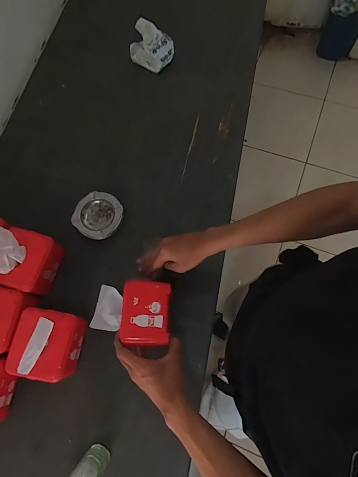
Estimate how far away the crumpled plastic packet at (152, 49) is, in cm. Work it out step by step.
Edges: (134, 27), (174, 47)
True size ≈ 13.6 cm
Size in pixels = √((174 - 134)² + (47 - 27)²) = 45 px
Focal length ≈ 280 px
Depth = focal length · true size / size in pixels = 280 · 13.6 / 45 = 84.6 cm
